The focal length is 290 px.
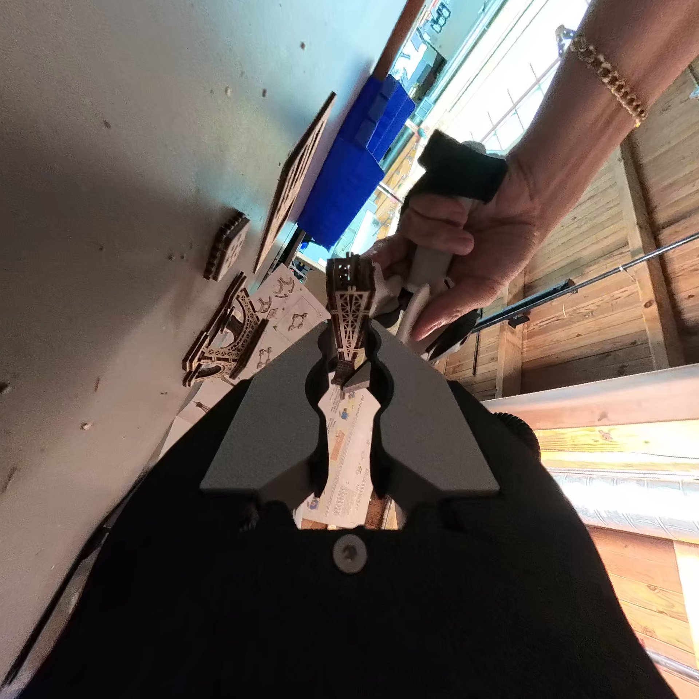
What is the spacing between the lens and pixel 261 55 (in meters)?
0.079

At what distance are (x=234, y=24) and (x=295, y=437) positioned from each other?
9.1 centimetres

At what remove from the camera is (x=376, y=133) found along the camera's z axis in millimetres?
655

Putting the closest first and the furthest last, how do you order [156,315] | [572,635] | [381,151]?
[572,635] < [156,315] < [381,151]

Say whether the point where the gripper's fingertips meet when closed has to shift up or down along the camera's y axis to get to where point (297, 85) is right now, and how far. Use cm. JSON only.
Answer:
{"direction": "up", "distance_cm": 9.6}

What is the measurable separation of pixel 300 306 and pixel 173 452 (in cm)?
41.5

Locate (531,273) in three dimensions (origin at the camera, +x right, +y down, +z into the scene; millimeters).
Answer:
(2433, -1016, 3924)

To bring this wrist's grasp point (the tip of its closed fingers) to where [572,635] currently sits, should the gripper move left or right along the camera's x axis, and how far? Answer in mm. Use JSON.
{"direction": "right", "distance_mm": 31}

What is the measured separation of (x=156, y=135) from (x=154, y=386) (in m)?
0.140

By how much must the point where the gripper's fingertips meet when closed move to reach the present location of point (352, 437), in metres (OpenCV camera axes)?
(0.006, 0.210, 0.499)

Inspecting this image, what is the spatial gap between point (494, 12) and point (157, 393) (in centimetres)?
711.0

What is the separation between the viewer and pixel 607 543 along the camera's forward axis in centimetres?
202.1

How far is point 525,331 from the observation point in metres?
3.525

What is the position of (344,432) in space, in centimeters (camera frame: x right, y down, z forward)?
(-1.1, 17.7, 62.4)

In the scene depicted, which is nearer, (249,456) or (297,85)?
(249,456)

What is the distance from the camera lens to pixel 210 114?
7.1cm

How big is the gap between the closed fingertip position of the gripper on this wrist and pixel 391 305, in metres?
0.082

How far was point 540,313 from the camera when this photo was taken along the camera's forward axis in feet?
11.382

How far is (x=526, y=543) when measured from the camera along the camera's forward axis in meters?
0.055

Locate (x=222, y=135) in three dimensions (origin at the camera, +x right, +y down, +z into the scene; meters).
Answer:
(-0.036, -0.060, 0.082)

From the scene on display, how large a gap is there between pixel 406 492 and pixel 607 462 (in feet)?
7.711

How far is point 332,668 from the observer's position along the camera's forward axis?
0.126ft

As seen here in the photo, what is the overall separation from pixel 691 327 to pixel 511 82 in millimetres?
5113

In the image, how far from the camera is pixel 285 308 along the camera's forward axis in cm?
46.0

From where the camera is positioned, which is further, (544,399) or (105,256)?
(544,399)

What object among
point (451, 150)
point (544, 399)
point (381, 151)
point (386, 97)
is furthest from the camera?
point (544, 399)

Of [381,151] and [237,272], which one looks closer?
[237,272]
